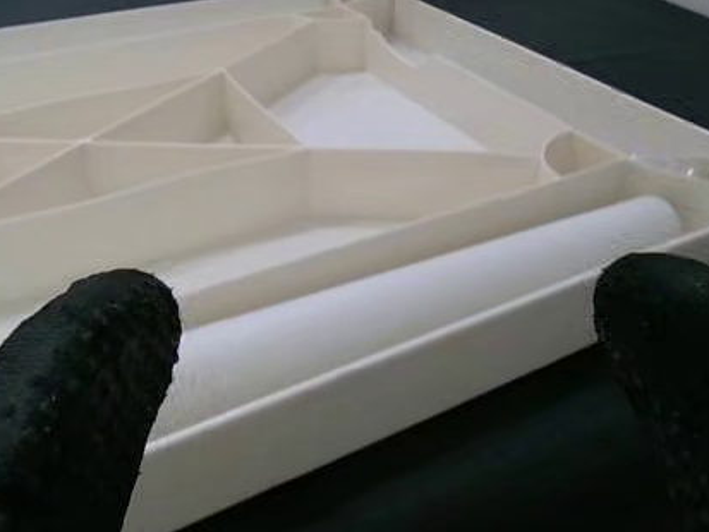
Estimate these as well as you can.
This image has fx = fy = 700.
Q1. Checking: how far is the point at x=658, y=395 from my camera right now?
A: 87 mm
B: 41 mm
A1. A

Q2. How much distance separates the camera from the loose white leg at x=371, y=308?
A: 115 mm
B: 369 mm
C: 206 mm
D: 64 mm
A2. C

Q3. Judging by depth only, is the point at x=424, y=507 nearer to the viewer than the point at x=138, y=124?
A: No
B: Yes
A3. B

